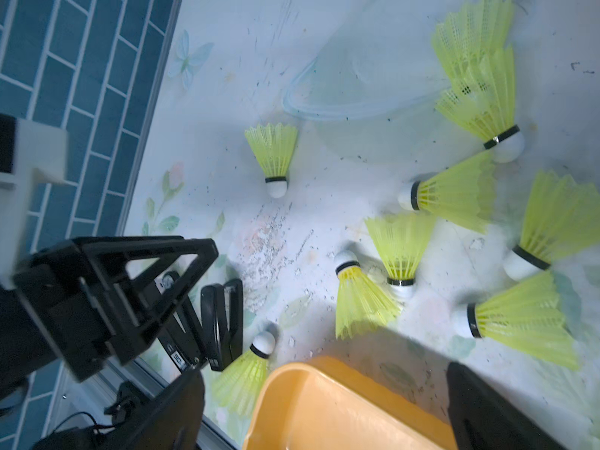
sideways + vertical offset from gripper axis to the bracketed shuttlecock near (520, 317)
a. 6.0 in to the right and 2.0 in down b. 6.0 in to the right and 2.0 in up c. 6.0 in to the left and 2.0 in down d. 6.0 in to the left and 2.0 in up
a
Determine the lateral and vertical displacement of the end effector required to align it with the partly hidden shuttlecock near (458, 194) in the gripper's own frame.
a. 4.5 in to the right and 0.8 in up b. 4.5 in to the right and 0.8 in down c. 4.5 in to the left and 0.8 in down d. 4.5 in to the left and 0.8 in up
a
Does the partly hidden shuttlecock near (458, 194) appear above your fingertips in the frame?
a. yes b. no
a
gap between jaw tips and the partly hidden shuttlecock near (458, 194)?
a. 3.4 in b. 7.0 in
b
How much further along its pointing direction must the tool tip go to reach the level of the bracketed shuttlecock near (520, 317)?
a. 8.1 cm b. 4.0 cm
a
